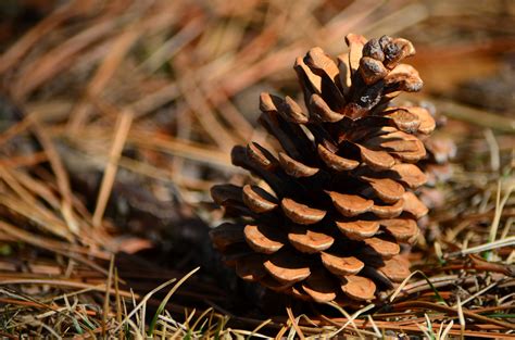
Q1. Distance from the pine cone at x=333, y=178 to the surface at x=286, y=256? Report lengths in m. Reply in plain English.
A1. roughly 0.028 meters

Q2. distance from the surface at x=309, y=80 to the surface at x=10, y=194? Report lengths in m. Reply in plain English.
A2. Roughly 0.145 meters in a straight line.

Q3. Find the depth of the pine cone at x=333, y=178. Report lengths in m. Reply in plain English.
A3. Close to 0.290 meters.

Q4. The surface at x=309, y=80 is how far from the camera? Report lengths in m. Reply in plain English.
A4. I'd estimate 0.287 meters.

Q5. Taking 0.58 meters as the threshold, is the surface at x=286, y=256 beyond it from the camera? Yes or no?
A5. no

